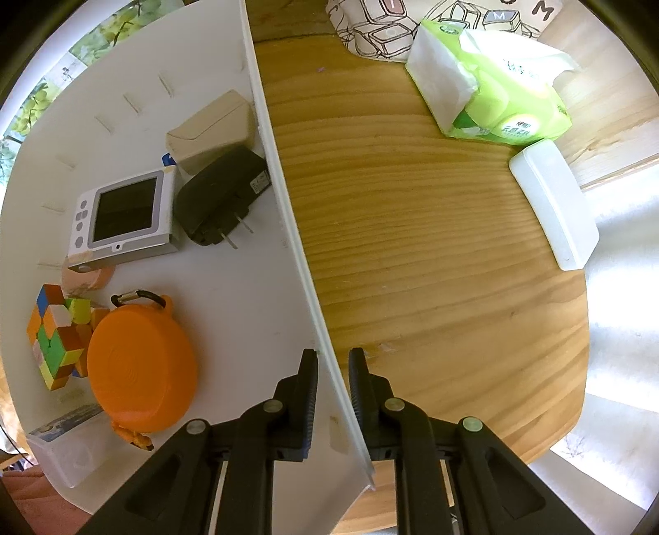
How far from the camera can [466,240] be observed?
0.630 ft

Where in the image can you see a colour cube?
[56,340]

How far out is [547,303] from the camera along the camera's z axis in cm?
20.0

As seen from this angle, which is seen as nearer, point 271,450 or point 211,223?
point 271,450

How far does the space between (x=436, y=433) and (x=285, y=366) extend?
117 millimetres

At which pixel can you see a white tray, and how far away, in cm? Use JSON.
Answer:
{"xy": [284, 206], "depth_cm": 8.4}

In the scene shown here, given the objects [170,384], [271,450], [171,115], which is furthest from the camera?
[171,115]

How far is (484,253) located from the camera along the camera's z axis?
193mm

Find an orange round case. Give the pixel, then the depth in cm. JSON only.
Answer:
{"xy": [142, 368], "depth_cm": 11.8}

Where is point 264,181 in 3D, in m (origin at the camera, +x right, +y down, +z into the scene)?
(-0.046, -0.073, 0.159)

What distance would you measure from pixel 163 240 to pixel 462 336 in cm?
23.6

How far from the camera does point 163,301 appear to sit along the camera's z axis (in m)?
0.146

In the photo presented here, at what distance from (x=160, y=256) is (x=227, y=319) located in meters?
0.076

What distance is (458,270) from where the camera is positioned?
0.191 metres

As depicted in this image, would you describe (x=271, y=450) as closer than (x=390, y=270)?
Yes

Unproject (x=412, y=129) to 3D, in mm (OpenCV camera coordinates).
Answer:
(75, -147, 193)

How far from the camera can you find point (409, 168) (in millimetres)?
190

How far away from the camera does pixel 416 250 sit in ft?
0.616

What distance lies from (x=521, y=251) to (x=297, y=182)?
220 mm

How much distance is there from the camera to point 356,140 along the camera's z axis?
187 mm
